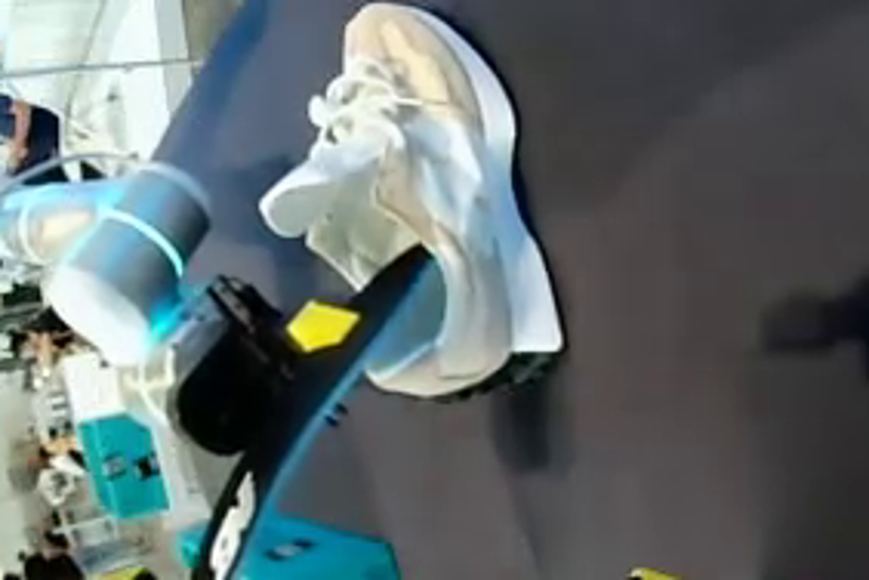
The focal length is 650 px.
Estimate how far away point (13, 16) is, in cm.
313.4
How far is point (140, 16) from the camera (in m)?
2.997
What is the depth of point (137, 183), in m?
0.582
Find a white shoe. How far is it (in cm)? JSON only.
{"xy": [408, 168], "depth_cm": 37.9}
